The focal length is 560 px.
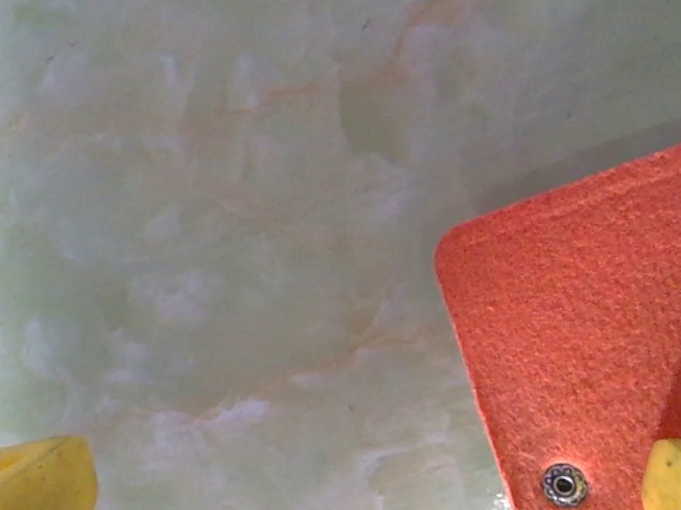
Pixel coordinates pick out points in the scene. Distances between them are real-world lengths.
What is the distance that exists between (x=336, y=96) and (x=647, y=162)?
0.061 m

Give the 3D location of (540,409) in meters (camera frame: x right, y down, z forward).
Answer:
(0.037, 0.028, 0.100)

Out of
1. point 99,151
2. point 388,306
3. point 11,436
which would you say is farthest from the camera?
point 11,436

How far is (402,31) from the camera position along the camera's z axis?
11.0cm

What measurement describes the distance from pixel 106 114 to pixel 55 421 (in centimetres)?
8.4

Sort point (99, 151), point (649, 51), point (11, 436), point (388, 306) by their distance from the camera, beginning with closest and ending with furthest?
1. point (649, 51)
2. point (388, 306)
3. point (99, 151)
4. point (11, 436)

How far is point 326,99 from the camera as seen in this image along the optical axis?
0.117m

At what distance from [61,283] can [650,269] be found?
13.8 cm

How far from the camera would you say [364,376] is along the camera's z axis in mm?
120

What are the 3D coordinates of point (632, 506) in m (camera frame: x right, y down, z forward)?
(0.052, 0.045, 0.096)

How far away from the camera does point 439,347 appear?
114 mm

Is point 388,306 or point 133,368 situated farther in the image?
point 133,368

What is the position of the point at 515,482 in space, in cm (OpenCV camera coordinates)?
(3.3, 4.3, 10.3)

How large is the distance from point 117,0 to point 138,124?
0.030 metres

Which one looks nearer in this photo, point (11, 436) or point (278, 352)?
point (278, 352)

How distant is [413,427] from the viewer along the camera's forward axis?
11.7 cm

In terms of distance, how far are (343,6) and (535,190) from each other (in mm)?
54

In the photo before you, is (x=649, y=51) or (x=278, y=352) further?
(x=278, y=352)

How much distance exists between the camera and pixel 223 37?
0.408 feet

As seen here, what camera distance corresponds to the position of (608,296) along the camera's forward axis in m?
0.094

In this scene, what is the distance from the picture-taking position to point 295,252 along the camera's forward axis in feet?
0.404

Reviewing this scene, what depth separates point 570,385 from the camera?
0.318 ft

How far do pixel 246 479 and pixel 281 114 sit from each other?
8.6 cm
